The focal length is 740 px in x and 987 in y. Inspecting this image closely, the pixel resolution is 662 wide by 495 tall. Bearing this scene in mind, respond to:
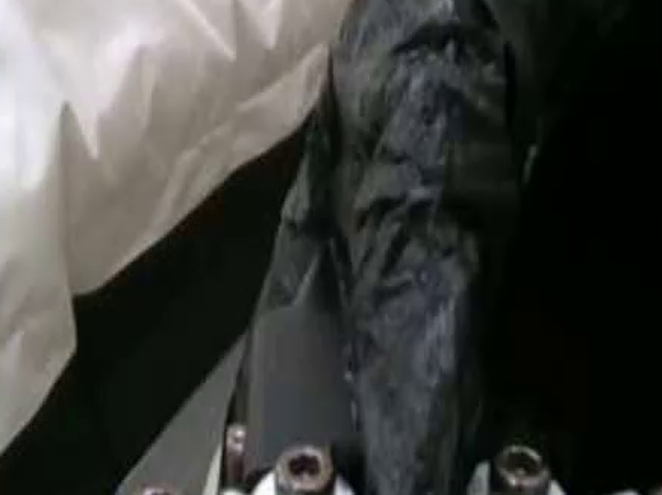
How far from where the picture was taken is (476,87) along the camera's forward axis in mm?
113

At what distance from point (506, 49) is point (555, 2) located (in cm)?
1.3

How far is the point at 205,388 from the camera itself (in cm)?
59.1

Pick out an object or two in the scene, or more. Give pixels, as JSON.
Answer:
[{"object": "crinkly black bag", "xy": [418, 252]}]

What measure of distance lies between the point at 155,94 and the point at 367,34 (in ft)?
1.18

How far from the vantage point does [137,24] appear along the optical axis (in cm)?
45.3

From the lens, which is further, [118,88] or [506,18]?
[118,88]

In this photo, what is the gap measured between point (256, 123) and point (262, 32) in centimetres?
5.2

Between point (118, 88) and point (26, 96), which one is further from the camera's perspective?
point (118, 88)

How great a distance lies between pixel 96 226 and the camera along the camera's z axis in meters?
0.43

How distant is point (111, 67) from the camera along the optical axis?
16.87 inches

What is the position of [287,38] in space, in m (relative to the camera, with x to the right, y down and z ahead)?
(-0.037, -0.126, 0.606)

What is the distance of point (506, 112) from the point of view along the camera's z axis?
115 mm

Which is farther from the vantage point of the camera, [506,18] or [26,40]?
[26,40]

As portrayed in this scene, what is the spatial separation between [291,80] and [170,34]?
16.2 centimetres

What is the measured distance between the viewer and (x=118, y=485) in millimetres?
508

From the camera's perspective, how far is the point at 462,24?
0.380ft

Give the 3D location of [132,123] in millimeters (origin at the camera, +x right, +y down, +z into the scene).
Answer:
(-119, -55, 440)
